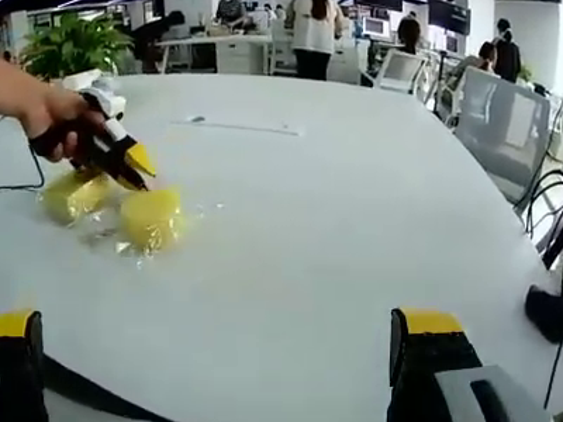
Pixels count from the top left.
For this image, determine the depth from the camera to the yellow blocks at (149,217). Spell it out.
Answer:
Thirty-two centimetres.
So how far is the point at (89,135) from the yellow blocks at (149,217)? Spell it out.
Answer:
Fifteen centimetres.
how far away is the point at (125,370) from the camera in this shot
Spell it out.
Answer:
Twenty centimetres.
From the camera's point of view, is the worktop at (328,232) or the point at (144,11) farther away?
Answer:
The point at (144,11).
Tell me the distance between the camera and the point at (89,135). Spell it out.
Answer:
Thirty-three centimetres.
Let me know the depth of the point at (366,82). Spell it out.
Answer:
Two hundred forty-six centimetres.
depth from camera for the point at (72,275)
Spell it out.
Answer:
Twenty-seven centimetres.
